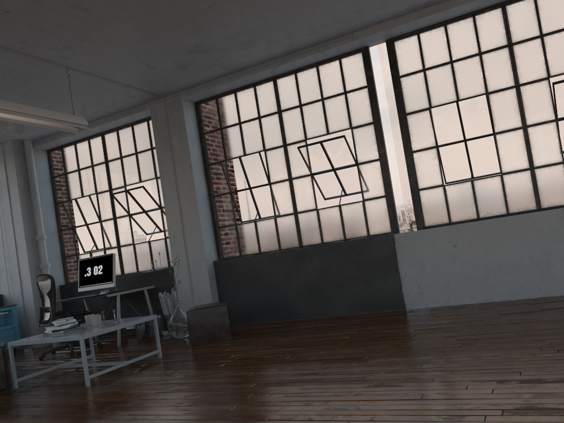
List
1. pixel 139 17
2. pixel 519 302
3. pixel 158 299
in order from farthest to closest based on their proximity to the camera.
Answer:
1. pixel 158 299
2. pixel 519 302
3. pixel 139 17

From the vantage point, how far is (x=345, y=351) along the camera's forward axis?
419 cm

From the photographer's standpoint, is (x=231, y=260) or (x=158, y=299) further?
(x=158, y=299)

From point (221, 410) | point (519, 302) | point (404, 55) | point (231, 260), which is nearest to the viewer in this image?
point (221, 410)

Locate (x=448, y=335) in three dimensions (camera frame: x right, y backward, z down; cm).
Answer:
(138, -422, 102)

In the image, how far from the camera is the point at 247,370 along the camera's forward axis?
407 centimetres

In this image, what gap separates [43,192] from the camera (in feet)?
27.7

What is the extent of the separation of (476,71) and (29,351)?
718 centimetres

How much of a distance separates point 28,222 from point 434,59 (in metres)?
6.41

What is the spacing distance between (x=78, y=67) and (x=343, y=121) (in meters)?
3.14

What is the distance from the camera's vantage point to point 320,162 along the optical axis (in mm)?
6434

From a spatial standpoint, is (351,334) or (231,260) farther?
(231,260)

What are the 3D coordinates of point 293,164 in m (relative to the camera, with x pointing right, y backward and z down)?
(0.15, -6.72, -0.61)

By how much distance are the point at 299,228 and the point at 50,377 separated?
331 cm

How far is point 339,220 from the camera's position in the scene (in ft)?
21.1

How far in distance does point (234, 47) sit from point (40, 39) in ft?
6.58

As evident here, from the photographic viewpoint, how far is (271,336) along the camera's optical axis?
5.55 meters

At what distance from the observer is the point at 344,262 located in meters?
6.25

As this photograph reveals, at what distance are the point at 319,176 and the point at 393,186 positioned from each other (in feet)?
88.5

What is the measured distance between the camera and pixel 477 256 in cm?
560

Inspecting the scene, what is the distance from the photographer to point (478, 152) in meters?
5.79

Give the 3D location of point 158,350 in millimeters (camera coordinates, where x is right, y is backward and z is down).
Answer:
(-1269, -5249, 1428)

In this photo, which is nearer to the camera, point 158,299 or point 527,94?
point 527,94
